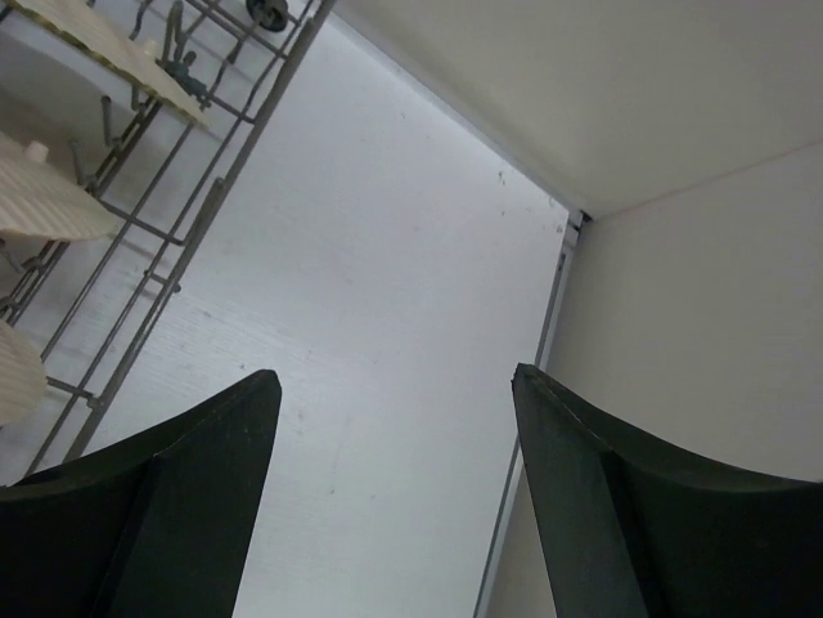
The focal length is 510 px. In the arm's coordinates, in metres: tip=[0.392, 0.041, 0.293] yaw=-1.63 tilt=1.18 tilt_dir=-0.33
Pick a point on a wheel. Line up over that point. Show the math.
Wheel: at (273, 25)
Where the gripper would land: (210, 411)
Offset right in the image ≈ 0.016 m
Offset up in the image ≈ 0.303 m
Image right, in the arm's axes = (cos(yaw), sin(yaw)) = (cos(-1.63), sin(-1.63)) = (-0.059, -0.998)
Image up, in the arm's axes = (-sin(yaw), cos(yaw)) = (0.998, -0.059)
Move = offset right × image right + offset up × image up = 0.016 × (-0.059, -0.998) + 0.303 × (0.998, -0.059) = (0.301, -0.034) m
Goal = tip + move = (0.392, 0.041) + (0.301, -0.034) = (0.693, 0.007) m
Distance to move = √(0.301² + (-0.034)²) = 0.303 m
Already lined up (within 0.02 m)? 0.303 ≥ 0.02, so no
